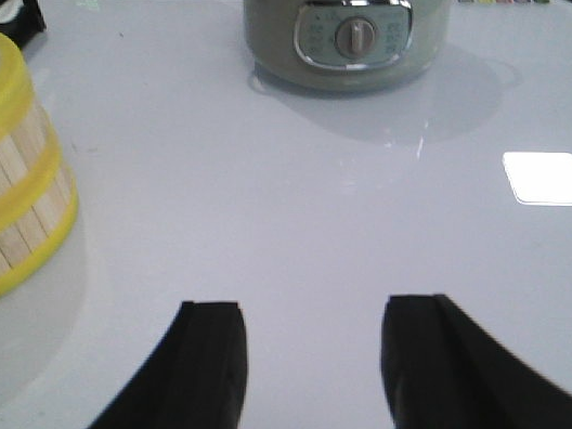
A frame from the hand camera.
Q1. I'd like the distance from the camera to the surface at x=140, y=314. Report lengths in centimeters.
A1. I'd estimate 40 centimeters.

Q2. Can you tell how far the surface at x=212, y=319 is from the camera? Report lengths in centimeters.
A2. About 11 centimeters.

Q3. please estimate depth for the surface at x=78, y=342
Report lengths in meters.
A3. 0.38 meters, roughly.

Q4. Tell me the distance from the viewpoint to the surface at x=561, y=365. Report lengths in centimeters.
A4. It's roughly 36 centimeters from the lens.

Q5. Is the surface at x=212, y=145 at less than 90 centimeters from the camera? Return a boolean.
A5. true

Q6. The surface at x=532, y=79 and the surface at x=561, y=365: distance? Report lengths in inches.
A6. approx 15 inches

